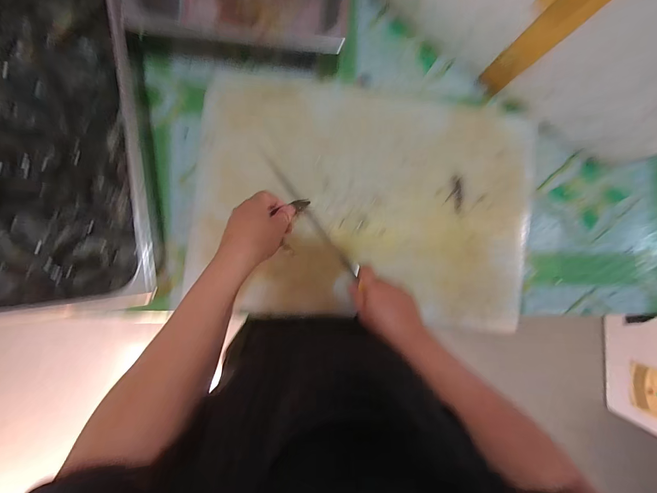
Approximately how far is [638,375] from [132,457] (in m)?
1.858

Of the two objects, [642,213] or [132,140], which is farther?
[642,213]

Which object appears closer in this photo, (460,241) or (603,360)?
(460,241)

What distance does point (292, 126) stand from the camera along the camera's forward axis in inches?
20.64

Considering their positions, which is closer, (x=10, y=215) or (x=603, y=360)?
(x=10, y=215)

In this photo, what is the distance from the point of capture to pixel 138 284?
16.93 inches

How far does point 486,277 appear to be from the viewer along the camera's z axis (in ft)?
1.836

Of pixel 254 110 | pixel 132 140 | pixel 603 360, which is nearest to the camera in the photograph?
pixel 132 140

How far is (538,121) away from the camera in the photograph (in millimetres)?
566

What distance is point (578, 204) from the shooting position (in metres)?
0.592

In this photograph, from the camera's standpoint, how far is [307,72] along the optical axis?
0.553 metres

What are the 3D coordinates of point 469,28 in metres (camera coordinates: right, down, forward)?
(0.233, -0.361, 0.500)

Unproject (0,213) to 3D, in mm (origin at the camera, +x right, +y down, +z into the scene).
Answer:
(-471, -47, 444)

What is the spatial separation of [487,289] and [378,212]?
249mm

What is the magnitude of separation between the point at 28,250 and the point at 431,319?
634mm

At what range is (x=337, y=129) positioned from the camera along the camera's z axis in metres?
0.533

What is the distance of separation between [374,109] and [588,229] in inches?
19.10

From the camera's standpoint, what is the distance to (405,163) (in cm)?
54.7

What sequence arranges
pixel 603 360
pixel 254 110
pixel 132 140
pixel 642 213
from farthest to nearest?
pixel 603 360 → pixel 642 213 → pixel 254 110 → pixel 132 140

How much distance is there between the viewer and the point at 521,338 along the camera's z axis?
6.462 feet

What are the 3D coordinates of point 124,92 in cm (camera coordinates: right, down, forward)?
(-28.8, -21.8, 43.5)

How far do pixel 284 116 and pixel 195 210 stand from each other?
0.723 ft

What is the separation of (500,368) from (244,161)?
2325 mm
